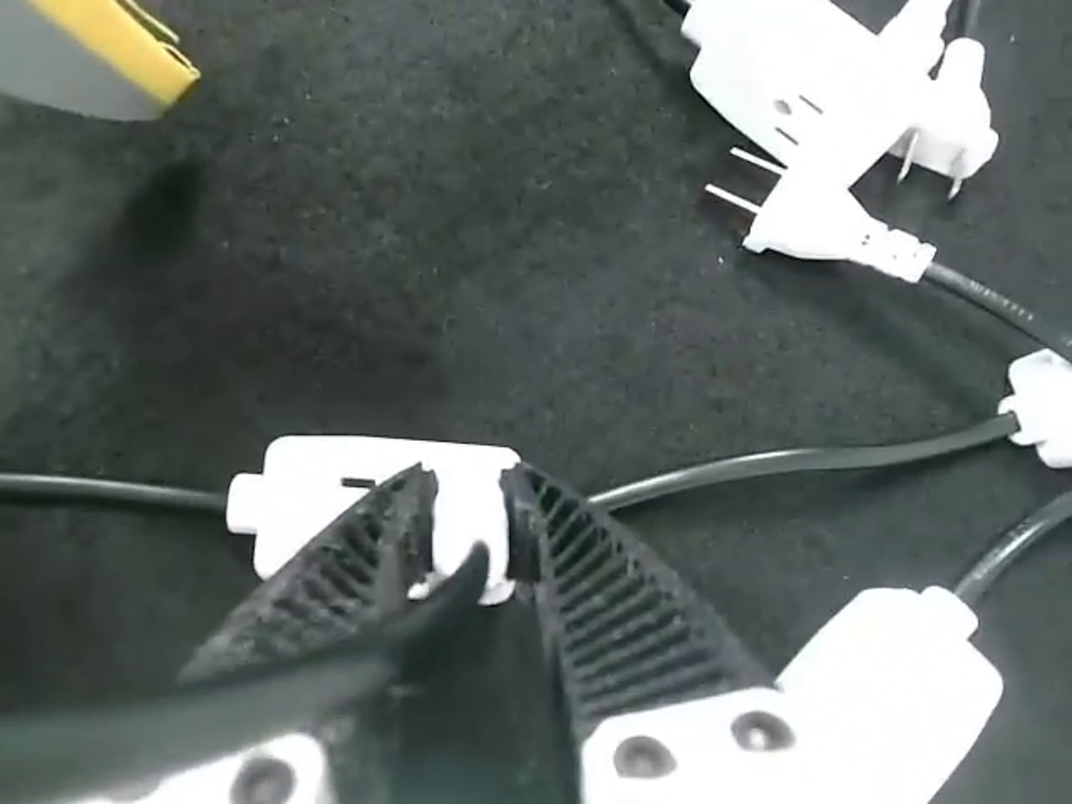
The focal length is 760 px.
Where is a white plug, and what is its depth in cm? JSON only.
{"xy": [1041, 377], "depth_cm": 17.9}
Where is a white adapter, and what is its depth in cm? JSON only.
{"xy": [314, 476], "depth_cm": 15.3}
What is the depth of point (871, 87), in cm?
17.5
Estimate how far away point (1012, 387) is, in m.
0.186
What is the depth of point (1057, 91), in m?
0.209
